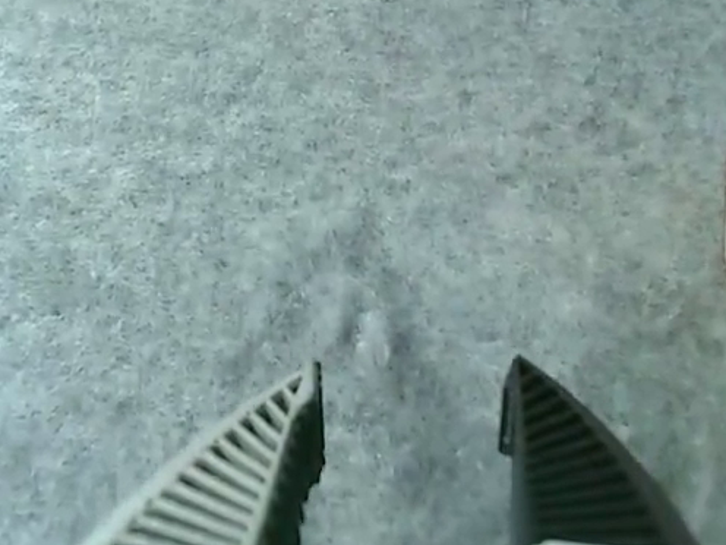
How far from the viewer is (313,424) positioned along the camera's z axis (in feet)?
0.387

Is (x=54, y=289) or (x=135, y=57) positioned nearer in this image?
(x=54, y=289)

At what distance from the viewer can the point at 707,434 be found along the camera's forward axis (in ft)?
0.560

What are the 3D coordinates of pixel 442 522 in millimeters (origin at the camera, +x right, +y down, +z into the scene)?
(20, 63, 167)

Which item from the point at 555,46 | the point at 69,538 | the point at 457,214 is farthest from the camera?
the point at 555,46

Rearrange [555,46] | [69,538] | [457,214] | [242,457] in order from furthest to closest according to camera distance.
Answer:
[555,46], [457,214], [69,538], [242,457]

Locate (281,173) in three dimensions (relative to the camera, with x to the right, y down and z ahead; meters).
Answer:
(-0.027, -0.033, 0.224)

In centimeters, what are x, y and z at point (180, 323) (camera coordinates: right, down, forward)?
(-5.4, 1.5, 20.0)

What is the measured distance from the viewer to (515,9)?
25.3 centimetres

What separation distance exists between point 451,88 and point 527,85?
27mm

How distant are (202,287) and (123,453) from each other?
5.2 cm

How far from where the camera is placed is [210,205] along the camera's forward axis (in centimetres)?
22.0

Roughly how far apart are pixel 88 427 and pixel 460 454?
4.05 inches

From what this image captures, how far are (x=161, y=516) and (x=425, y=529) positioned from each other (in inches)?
3.76

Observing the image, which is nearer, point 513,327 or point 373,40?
point 513,327

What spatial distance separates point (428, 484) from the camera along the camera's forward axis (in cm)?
17.2

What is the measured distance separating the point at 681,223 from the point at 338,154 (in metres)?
0.112

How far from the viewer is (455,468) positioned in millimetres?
173

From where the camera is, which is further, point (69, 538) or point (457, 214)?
point (457, 214)

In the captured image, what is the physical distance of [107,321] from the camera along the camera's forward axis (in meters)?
0.203

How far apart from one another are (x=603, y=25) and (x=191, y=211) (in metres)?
0.166

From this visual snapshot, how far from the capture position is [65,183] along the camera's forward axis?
22.9cm

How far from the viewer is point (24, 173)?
0.765 feet
